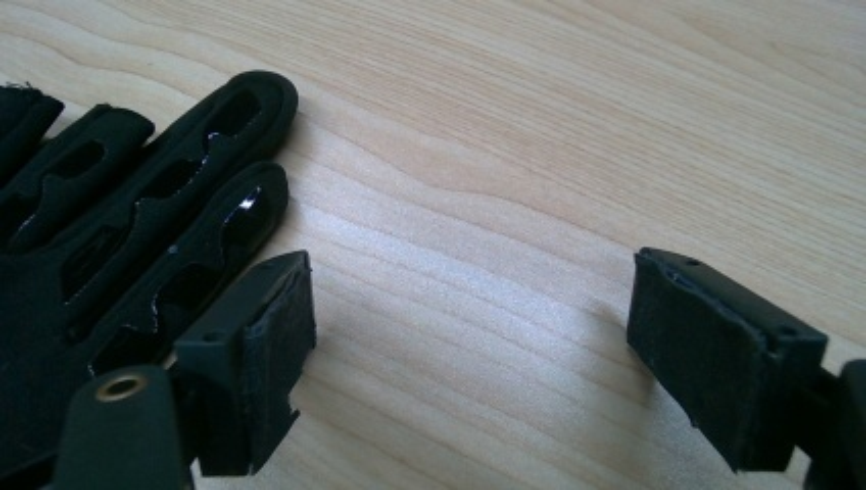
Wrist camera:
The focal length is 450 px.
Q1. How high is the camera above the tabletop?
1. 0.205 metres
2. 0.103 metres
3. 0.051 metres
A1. 2

